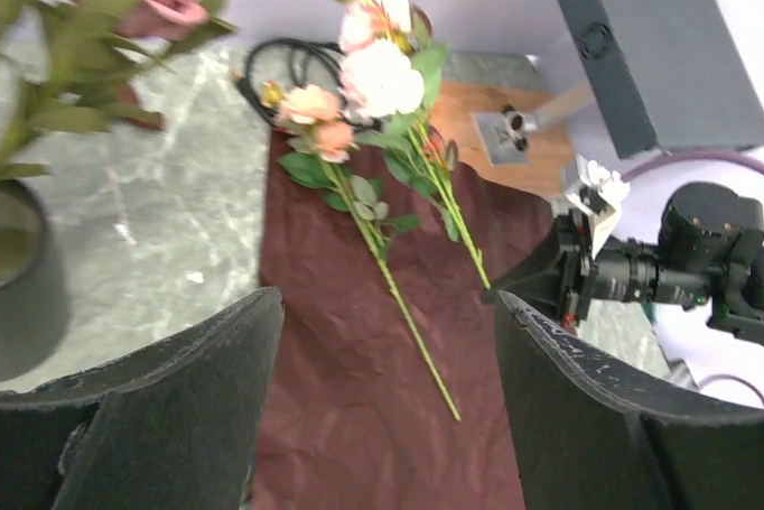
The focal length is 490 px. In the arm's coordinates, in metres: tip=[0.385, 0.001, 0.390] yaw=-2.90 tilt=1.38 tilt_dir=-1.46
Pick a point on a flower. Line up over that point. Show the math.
Flower: pixel (382, 86)
Spot straight below the gripper: (168, 414)
Error right in the image ≈ 0.062 m
Error up in the image ≈ 0.215 m
Image right, in the arm's axes = (cos(yaw), sin(yaw)) = (cos(-2.90), sin(-2.90)) = (-0.971, -0.239)
Image up, in the arm's axes = (-sin(yaw), cos(yaw)) = (0.239, -0.971)
Move = error right · image right + error up · image up = 0.062 · (-0.971, -0.239) + 0.215 · (0.239, -0.971) = (-0.009, -0.224) m
Target = tip + move = (0.385, 0.001) + (-0.009, -0.224) = (0.376, -0.223) m
Length of the move = √((-0.009)² + (-0.224)²) = 0.224 m
Lined up to begin with (within 0.02 m)? 0.224 ≥ 0.02, so no
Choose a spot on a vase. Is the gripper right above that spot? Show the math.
Vase: pixel (0, 307)
Spot straight below the gripper: (168, 414)
Error right in the image ≈ -0.117 m
Error up in the image ≈ 0.026 m
Image right, in the arm's axes = (cos(yaw), sin(yaw)) = (cos(-2.90), sin(-2.90)) = (-0.971, -0.239)
Image up, in the arm's axes = (-sin(yaw), cos(yaw)) = (0.239, -0.971)
Move = error right · image right + error up · image up = -0.117 · (-0.971, -0.239) + 0.026 · (0.239, -0.971) = (0.120, 0.003) m
Target = tip + move = (0.385, 0.001) + (0.120, 0.003) = (0.505, 0.004) m
Length of the move = √(0.120² + 0.003²) = 0.120 m
Lined up (within 0.02 m)? 0.120 ≥ 0.02, so no
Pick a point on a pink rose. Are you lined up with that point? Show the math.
Pink rose: pixel (310, 105)
Spot straight below the gripper: (168, 414)
Error right in the image ≈ 0.067 m
Error up in the image ≈ 0.325 m
Image right, in the arm's axes = (cos(yaw), sin(yaw)) = (cos(-2.90), sin(-2.90)) = (-0.971, -0.239)
Image up, in the arm's axes = (-sin(yaw), cos(yaw)) = (0.239, -0.971)
Move = error right · image right + error up · image up = 0.067 · (-0.971, -0.239) + 0.325 · (0.239, -0.971) = (0.013, -0.332) m
Target = tip + move = (0.385, 0.001) + (0.013, -0.332) = (0.398, -0.331) m
Length of the move = √(0.013² + (-0.332)²) = 0.332 m
Lined up (within 0.02 m)? 0.332 ≥ 0.02, so no
